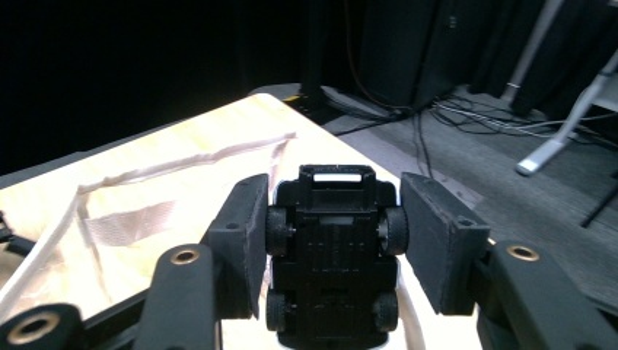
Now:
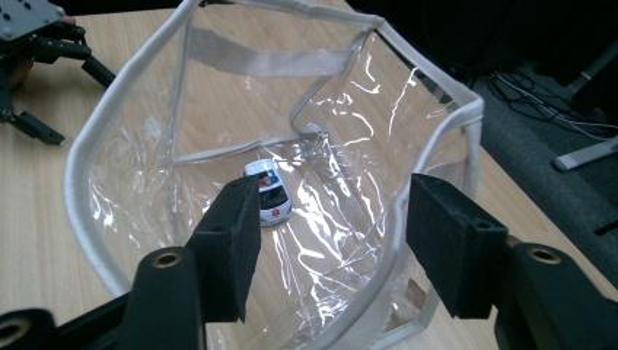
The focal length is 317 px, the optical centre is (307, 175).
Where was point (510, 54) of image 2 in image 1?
[442, 85]
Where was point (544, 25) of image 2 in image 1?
[460, 54]
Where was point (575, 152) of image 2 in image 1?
[531, 154]
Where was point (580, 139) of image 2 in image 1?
[532, 141]
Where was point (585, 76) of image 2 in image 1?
[512, 85]
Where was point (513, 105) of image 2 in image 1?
[462, 127]
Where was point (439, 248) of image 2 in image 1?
on the gripper
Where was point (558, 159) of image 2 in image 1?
[520, 165]
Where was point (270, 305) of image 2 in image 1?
out of view
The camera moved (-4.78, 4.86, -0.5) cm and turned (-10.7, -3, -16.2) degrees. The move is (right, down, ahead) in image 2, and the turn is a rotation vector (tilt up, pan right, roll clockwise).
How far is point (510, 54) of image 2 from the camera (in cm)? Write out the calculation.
Same point in image 1: (442, 85)
Lens distortion: small
Without the rotation = (442, 85) rotated by (10.7, 3, 16.2) degrees = (502, 63)
Shift in y = 63 - 54 = 9 px, too small to triangulate
Depth by eye ≈ 157.9 cm
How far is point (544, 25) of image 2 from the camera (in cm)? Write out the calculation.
Same point in image 1: (460, 54)
Lens distortion: small
Without the rotation = (460, 54) rotated by (10.7, 3, 16.2) degrees = (535, 34)
Shift in x = 535 - 544 = -9 px, too small to triangulate
Depth by eye ≈ 149.2 cm
